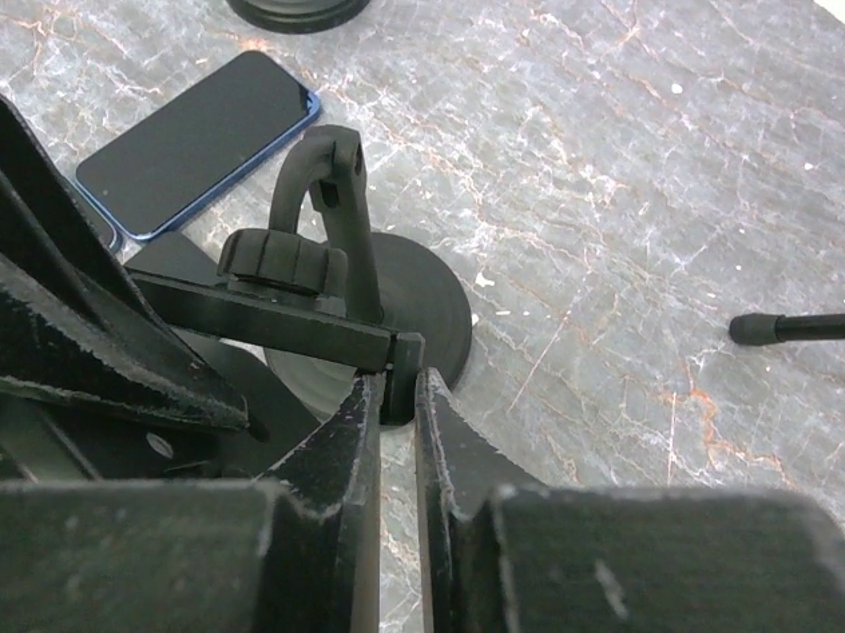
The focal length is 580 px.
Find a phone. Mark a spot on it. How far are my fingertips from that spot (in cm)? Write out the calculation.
Where the fingertips would meet: pixel (401, 379), depth ≈ 15.0 cm
Phone: pixel (153, 178), depth ≈ 34.5 cm
Forward = object depth - fingertip depth = 34.5 - 15.0 = 19.5 cm
Right of the fingertips ≈ -15.1 cm
Down from the fingertips ≈ -9.8 cm
Total distance = √(forward² + right² + down²) = √(19.5² + (-15.1)² + (-9.8)²) = 26.5 cm
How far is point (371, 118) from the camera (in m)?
0.377
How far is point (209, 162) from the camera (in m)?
0.351
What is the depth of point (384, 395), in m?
0.127
